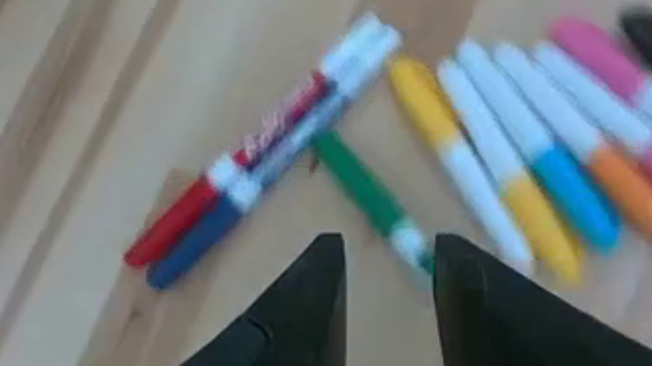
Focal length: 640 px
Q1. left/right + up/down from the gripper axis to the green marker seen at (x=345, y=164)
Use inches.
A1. 0.1 in to the left, 1.4 in down

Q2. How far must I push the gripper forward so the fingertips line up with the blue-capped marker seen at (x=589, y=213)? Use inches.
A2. 3.6 in

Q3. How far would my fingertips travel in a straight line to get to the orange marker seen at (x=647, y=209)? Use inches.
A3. 5.3 in

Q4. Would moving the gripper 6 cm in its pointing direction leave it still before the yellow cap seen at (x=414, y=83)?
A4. yes

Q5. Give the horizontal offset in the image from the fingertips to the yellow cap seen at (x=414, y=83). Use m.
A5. 0.022 m to the right

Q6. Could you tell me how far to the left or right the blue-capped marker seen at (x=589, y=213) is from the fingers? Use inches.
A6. 3.0 in to the right

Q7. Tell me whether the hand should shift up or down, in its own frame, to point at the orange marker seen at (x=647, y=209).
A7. down

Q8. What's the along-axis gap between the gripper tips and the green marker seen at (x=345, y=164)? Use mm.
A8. 123 mm

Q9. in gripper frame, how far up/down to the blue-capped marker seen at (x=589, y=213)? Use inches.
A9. 1.5 in down

